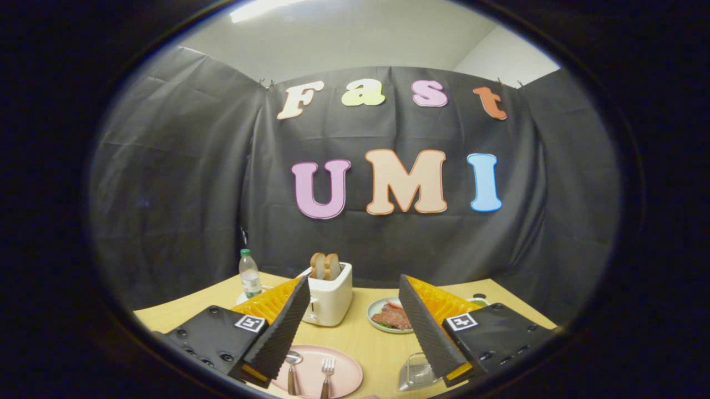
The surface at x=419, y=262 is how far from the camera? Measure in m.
0.735
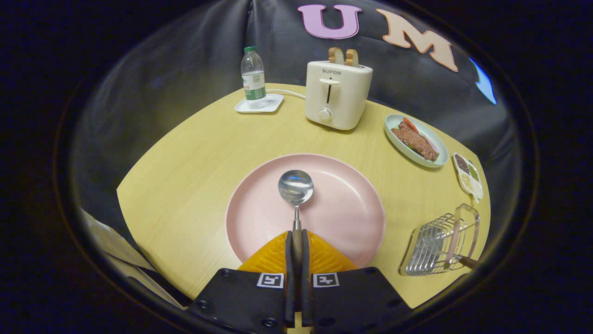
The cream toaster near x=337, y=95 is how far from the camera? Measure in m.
0.254
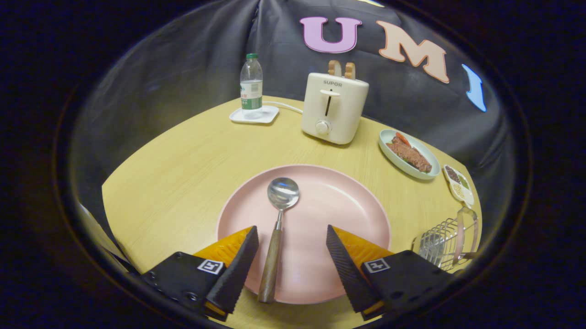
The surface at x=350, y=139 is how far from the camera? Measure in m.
0.320
